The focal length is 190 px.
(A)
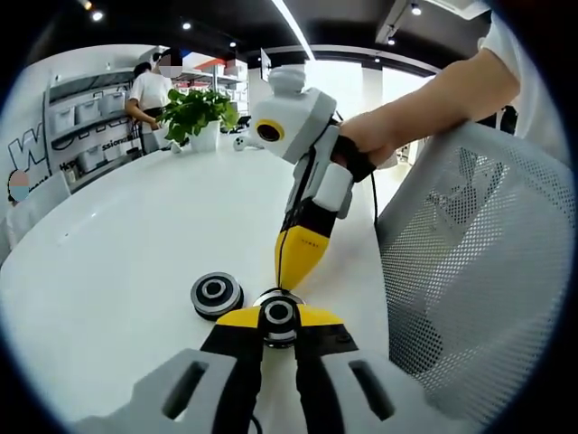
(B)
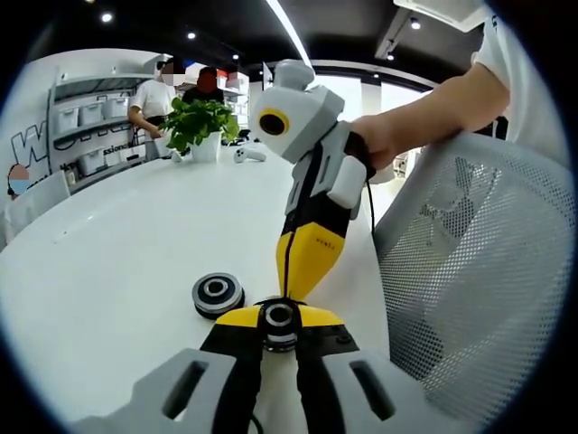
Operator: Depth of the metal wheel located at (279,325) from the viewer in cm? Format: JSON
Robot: {"value_cm": 10.4}
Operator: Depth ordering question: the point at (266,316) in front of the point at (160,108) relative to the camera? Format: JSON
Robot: {"value": true}
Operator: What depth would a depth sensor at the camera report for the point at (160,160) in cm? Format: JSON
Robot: {"value_cm": 94.2}
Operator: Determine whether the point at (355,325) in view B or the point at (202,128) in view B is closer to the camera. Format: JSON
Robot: {"value": "point at (355,325) in view B"}
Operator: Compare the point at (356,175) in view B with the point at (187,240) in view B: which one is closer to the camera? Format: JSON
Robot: {"value": "point at (356,175) in view B"}
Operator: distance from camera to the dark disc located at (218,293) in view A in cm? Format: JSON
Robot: {"value_cm": 13.2}
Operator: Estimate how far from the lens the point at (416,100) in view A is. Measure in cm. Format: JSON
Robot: {"value_cm": 14.4}
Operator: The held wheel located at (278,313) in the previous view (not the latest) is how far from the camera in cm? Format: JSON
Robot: {"value_cm": 12.1}
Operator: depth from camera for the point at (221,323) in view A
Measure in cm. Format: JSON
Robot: {"value_cm": 8.2}
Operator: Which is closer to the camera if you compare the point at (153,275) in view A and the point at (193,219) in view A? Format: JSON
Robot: {"value": "point at (153,275) in view A"}
